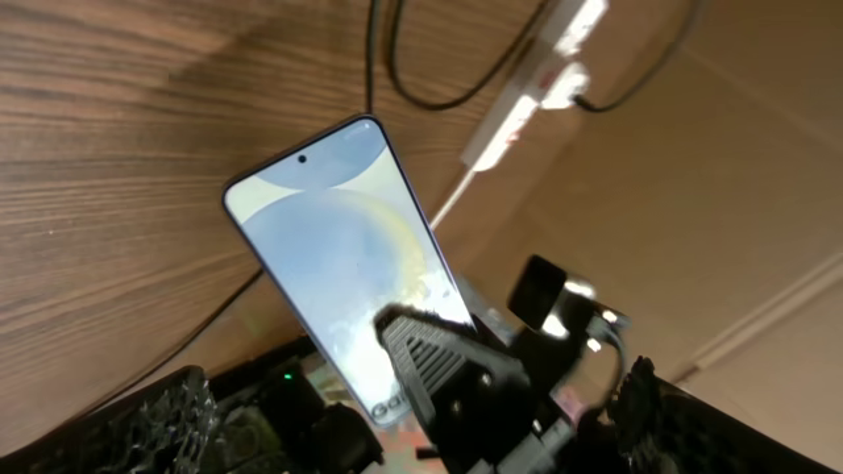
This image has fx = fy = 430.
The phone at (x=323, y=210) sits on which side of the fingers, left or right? Left.
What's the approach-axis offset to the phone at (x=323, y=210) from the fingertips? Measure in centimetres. 9.8 centimetres.
